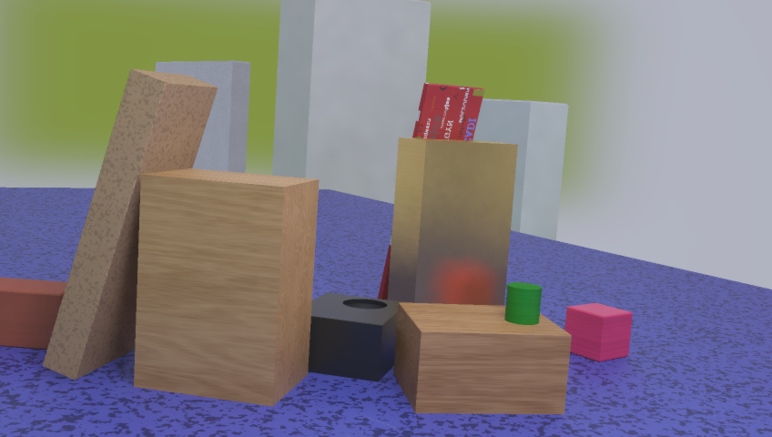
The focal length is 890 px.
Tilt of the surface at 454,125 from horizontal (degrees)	77°
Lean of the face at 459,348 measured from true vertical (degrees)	0°
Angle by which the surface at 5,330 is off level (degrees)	90°
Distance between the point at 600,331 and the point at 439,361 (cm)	20.4 centimeters
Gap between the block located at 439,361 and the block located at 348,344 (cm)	0.5 centimeters
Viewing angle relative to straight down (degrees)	83°
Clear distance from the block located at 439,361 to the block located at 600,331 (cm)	8.6 centimeters
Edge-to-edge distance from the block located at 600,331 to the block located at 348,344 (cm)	13.9 centimeters
